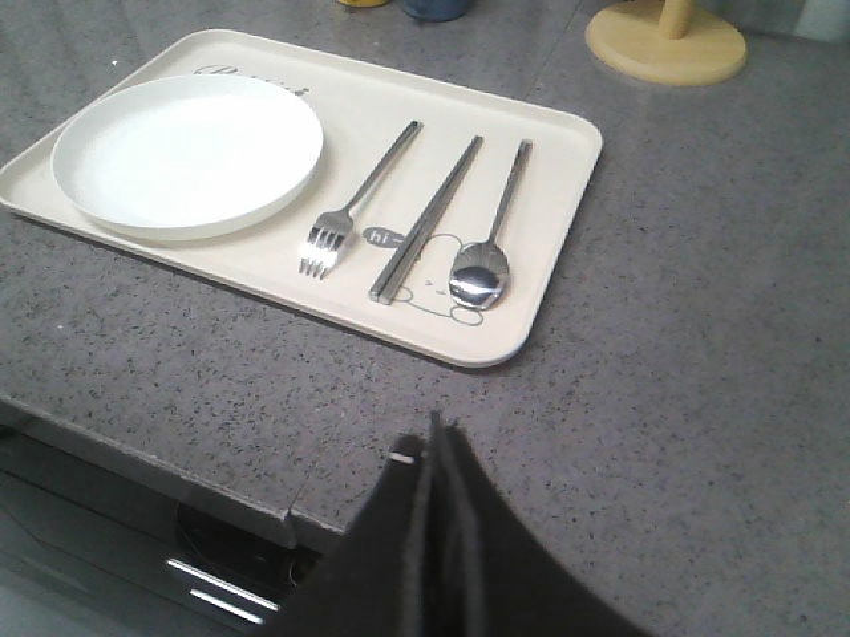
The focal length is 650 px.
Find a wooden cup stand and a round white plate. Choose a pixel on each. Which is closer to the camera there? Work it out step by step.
Wooden cup stand: at (666, 41), depth ~ 61.4 cm
Round white plate: at (186, 153), depth ~ 48.6 cm
Comparison: 48.6 < 61.4
Answer: round white plate
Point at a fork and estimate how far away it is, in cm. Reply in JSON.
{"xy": [332, 228], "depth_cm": 42.1}
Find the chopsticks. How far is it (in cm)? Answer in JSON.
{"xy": [428, 220], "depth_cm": 44.9}
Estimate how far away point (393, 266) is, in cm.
41.6
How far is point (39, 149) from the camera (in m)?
0.478
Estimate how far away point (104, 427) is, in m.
0.336
